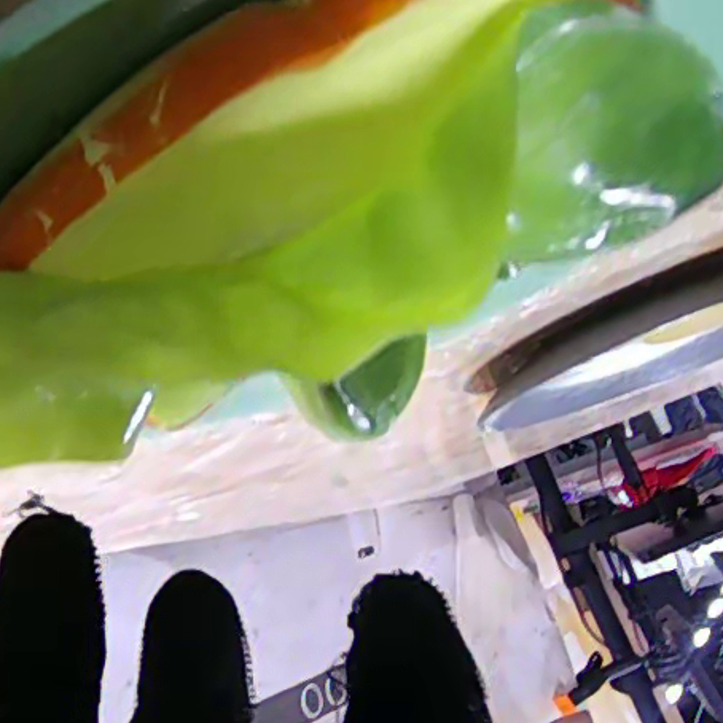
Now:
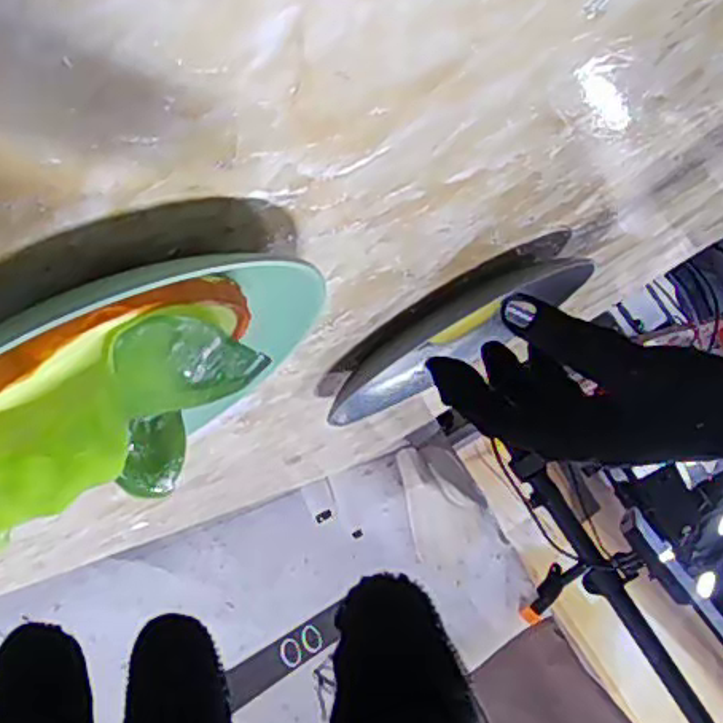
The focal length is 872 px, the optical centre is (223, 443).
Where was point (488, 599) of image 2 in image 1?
[523, 679]
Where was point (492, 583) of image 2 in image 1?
[531, 662]
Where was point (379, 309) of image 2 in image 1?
[628, 264]
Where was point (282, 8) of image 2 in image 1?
out of view
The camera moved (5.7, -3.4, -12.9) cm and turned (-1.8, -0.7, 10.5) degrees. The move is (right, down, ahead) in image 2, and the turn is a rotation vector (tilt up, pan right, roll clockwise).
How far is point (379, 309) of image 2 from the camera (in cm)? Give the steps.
Same point in image 1: (628, 264)
Lens distortion: small
Without the rotation = (628, 264) rotated by (1.8, 0.7, -10.5) degrees = (602, 161)
Parallax in x = 602 - 379 = 223 px
Pixels from centre = 602 - 223 = 379 px
Depth = (focal length · move right - pixels from centre · move ahead) / parallax = (872 · 5.7 - 379 · (-12.9)) / 223 = (4970.4 - (-4889.1)) / 223 = 9859.5 / 223 = 44.2 cm
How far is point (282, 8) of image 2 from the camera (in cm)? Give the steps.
Same point in image 1: out of view, so can't triangulate
Depth ≈ 18.0 cm
